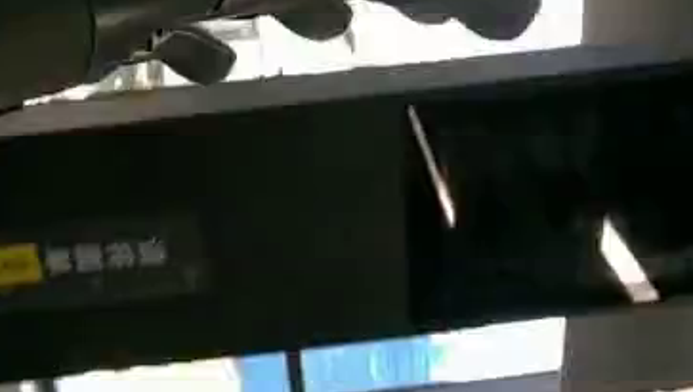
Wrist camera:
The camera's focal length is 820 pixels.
The spot at (281, 140) has a depth from the camera of 40 cm.
From the lens, the spot at (335, 201) is about 42 cm away.
The camera depth at the spot at (588, 280) is 46 cm.
The camera is separated from the spot at (272, 308) by 44 cm.
Judging by eye, the spot at (579, 295) is 46 cm from the camera.
The spot at (604, 241) is at a depth of 45 cm.
